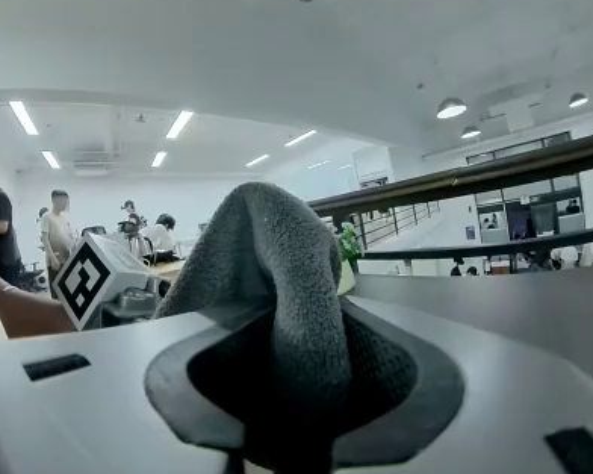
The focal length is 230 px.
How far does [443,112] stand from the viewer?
2936 mm

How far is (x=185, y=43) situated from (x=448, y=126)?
21.470 ft

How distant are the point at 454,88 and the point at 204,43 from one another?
5.115m

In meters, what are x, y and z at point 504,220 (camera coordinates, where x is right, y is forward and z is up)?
(6.547, 5.713, 0.213)

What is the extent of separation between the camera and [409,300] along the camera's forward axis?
0.477 m

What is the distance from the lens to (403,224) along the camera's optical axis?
16.914 ft

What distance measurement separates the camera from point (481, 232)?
247.04 inches

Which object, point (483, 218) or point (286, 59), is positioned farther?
point (483, 218)

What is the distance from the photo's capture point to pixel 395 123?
441.4cm

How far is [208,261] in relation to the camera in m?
0.105

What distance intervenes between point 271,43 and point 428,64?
3.006 m

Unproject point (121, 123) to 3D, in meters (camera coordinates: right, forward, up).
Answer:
(-3.928, 3.956, 2.303)

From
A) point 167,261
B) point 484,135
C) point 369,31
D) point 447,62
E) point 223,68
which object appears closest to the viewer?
point 167,261

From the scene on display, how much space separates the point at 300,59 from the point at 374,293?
3279mm

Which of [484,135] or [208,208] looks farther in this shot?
[208,208]

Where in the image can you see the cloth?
[283, 309]

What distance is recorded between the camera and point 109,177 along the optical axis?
18.010 feet

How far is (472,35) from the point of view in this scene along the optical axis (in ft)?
7.503
